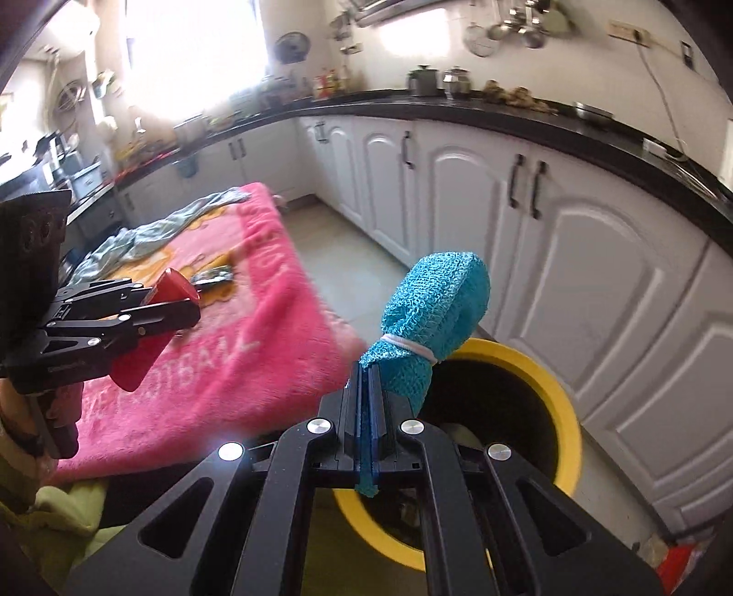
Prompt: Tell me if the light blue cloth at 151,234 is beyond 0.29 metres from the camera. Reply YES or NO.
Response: YES.

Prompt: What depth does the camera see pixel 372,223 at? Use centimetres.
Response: 126.2 centimetres.

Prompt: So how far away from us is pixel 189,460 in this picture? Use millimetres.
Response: 225 millimetres.

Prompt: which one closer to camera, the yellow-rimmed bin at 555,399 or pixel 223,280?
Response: The yellow-rimmed bin at 555,399.

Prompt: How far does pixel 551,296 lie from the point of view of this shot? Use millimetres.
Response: 542 millimetres.

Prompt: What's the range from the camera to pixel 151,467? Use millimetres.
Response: 209 millimetres.

